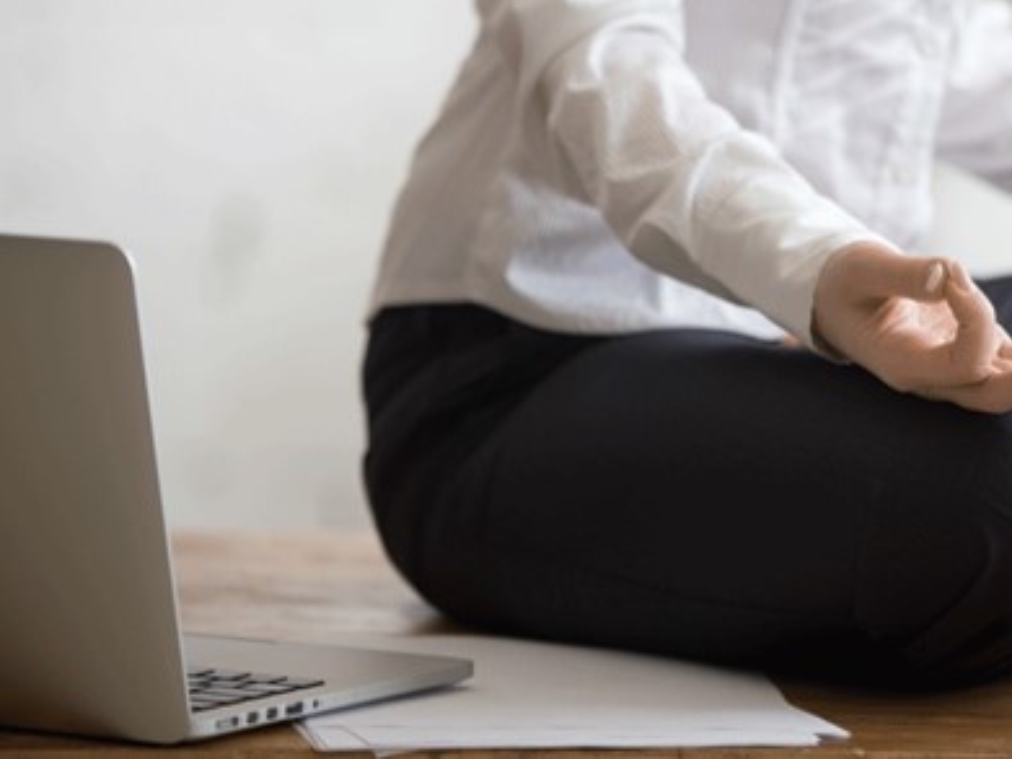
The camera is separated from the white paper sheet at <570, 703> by 7.4 feet.
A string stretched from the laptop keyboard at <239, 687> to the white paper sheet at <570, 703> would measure 0.6 feet.
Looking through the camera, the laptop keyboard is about 7.3 feet away.
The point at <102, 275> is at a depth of 6.7 feet.
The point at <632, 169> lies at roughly 7.6 feet from the camera.
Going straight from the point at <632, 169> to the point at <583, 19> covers 0.4 feet.
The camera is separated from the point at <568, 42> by 7.8 feet.
